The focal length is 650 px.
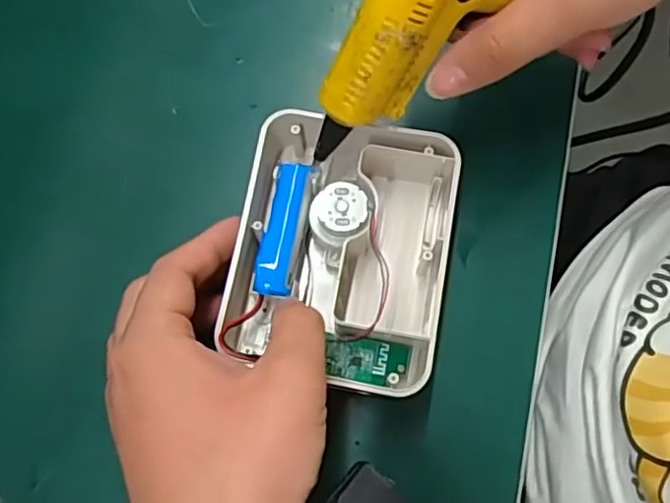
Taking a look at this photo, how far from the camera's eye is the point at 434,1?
10.19 inches

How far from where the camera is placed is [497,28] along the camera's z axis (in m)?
0.267

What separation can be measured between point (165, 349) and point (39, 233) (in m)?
0.438

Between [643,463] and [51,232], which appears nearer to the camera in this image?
[643,463]

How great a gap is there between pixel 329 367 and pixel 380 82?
5.24 inches

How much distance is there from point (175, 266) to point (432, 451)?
0.152 meters

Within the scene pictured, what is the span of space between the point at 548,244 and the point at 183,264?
19.4 cm

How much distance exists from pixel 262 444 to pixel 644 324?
238 mm

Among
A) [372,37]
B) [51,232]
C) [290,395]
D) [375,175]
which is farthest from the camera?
[51,232]

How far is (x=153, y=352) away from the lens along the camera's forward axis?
24.7 centimetres

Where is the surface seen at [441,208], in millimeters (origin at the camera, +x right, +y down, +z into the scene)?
(55, -22, 334)

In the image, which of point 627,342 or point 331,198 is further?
point 627,342

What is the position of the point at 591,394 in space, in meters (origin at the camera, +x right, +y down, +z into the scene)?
(0.144, 0.080, 0.363)

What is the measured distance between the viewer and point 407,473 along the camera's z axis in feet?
1.022

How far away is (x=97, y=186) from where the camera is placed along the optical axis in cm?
64.7

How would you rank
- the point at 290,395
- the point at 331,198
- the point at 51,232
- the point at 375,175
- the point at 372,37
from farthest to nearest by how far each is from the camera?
the point at 51,232
the point at 375,175
the point at 331,198
the point at 372,37
the point at 290,395

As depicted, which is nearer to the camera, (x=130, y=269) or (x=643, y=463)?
(x=643, y=463)

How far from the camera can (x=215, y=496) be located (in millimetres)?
213

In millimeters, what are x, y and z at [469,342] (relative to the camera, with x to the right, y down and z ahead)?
(69, 47, 334)

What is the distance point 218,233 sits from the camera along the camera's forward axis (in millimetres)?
306

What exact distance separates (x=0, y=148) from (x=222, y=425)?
19.22 inches

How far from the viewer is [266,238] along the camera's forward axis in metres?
0.317

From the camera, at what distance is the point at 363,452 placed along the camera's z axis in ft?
1.030
